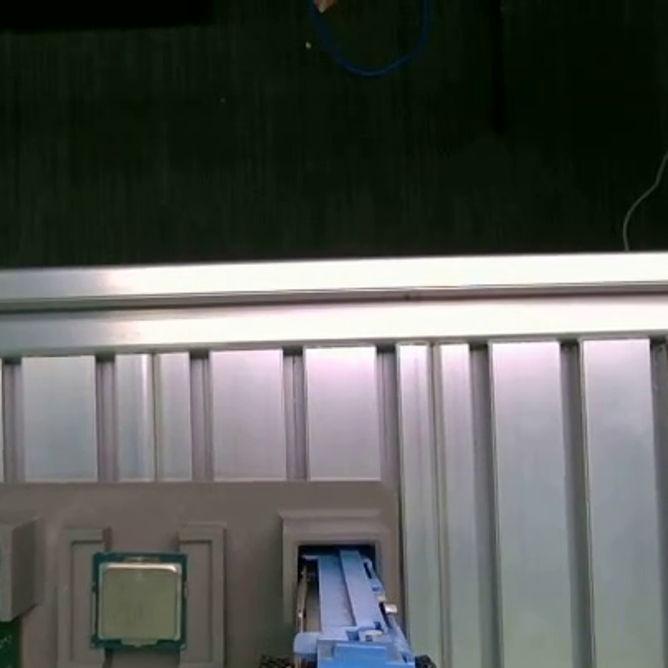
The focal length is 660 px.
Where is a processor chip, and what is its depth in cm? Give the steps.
Position in the image: (138, 587)
Edge pixels: (137, 646), (140, 554)
Apparent size = √((140 − 137)² + (646 − 554)²) = 92 px
True size ≈ 3.6 cm
Depth = focal length × true size ÷ apparent size = 660 × 3.6 ÷ 92 = 25.8 cm
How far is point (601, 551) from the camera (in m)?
0.279
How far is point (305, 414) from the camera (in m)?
0.278
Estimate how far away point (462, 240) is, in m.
1.120
